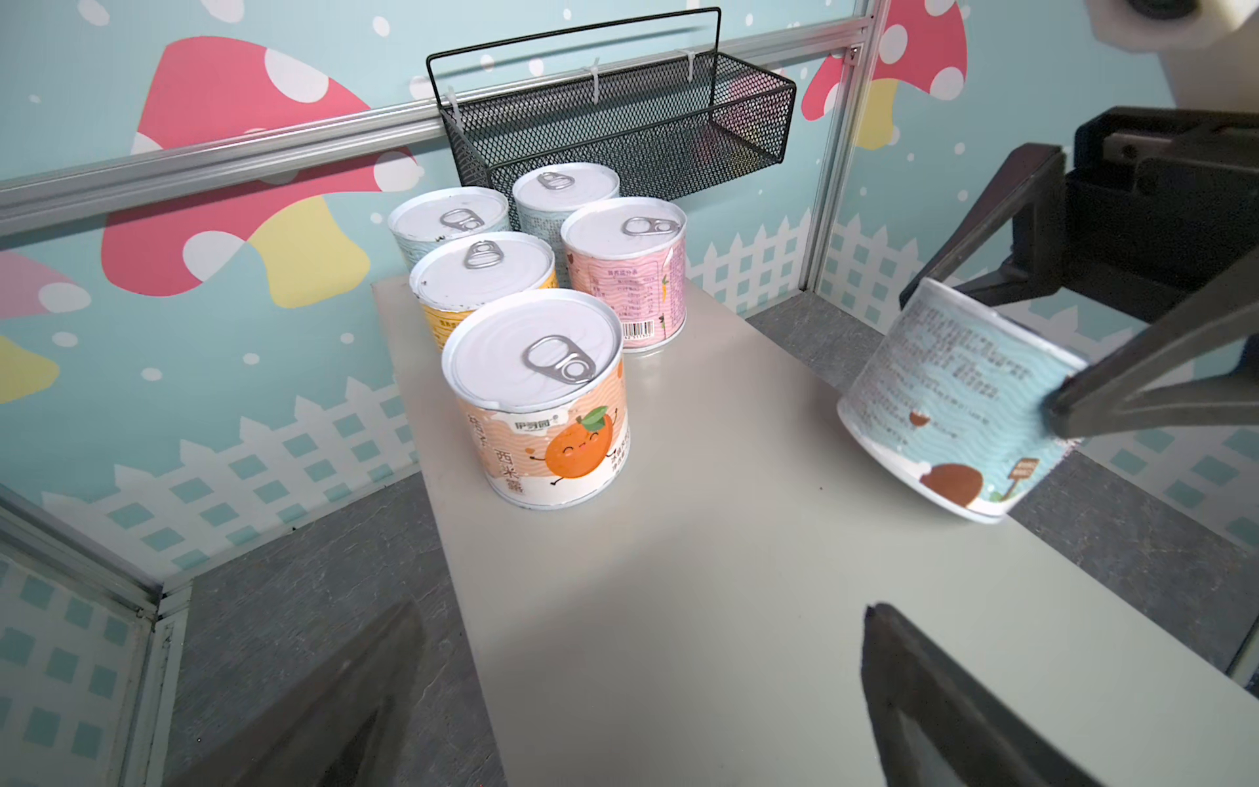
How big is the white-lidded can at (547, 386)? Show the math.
True size ≈ 9.6 cm
Edge pixels: (509, 295), (593, 495)
Size in the image = √((593 − 509)² + (495 − 295)²) = 217 px
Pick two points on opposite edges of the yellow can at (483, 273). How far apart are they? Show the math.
True size ≈ 7.5 cm
Edge pixels: (422, 307), (544, 241)
Size in the image = √((544 − 422)² + (307 − 241)²) = 139 px
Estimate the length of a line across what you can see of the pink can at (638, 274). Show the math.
True size ≈ 6.7 cm
Edge pixels: (570, 274), (684, 274)
Size in the image = 684 − 570 = 114 px
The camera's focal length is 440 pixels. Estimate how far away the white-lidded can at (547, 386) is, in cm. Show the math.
Depth = focal length × true size ÷ size in the image = 440 × 9.6 ÷ 217 = 19.5 cm
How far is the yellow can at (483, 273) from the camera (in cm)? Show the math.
Depth = focal length × true size ÷ size in the image = 440 × 7.5 ÷ 139 = 23.7 cm
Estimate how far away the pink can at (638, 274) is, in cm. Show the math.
Depth = focal length × true size ÷ size in the image = 440 × 6.7 ÷ 114 = 25.9 cm
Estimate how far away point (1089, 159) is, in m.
0.186
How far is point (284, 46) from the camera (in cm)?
40.1
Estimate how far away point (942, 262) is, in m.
0.196
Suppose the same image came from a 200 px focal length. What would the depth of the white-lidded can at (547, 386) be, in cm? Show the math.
Depth = focal length × true size ÷ size in the image = 200 × 9.6 ÷ 217 = 8.8 cm
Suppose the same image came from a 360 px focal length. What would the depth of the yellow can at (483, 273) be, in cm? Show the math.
Depth = focal length × true size ÷ size in the image = 360 × 7.5 ÷ 139 = 19.4 cm
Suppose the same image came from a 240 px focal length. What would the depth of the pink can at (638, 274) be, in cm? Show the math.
Depth = focal length × true size ÷ size in the image = 240 × 6.7 ÷ 114 = 14.1 cm
